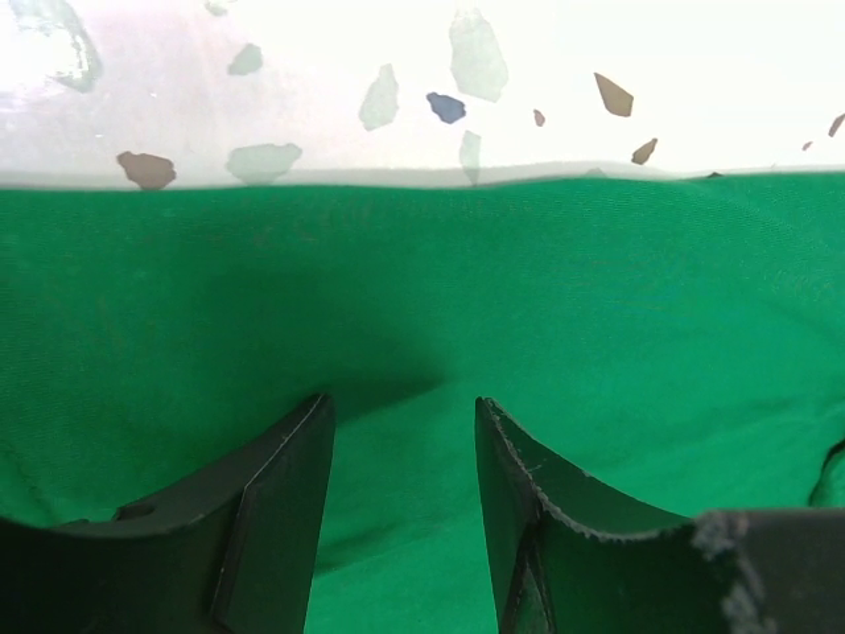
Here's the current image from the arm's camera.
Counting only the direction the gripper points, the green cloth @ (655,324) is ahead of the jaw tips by 4.6cm.
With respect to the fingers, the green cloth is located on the right.
